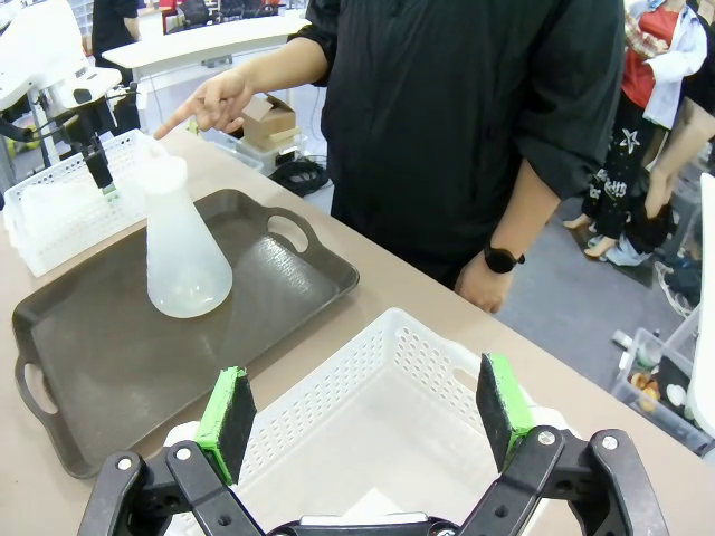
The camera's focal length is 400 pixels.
1. If I drew a straight line from pixel (353, 511) to pixel (417, 444), how long would it be, in cm? Roughly is fine. Leave out the unit.
9
2. As seen in the photo, which lies farther from the camera: pixel (156, 93) or pixel (404, 460)?
pixel (156, 93)
3. Find the distance between pixel (342, 338) and the camera. Give it in cm. Roughly is fine. Leave out the unit.
45
4. Which one is closer up, pixel (353, 511) or pixel (250, 250)?
pixel (353, 511)
5. Need the farther of pixel (417, 444) and pixel (512, 248) from the camera.
pixel (512, 248)
6. How far does pixel (250, 250) sit from pixel (512, 248), in cm? Roughly is fine. Leave out the unit.
39
